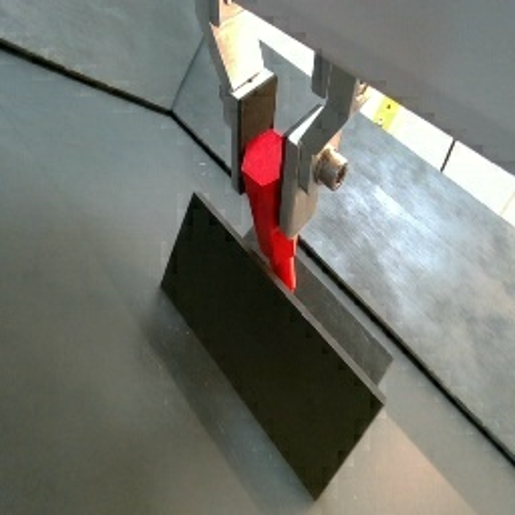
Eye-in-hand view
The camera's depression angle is 20 degrees.
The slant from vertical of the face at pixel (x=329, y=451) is 1 degree.
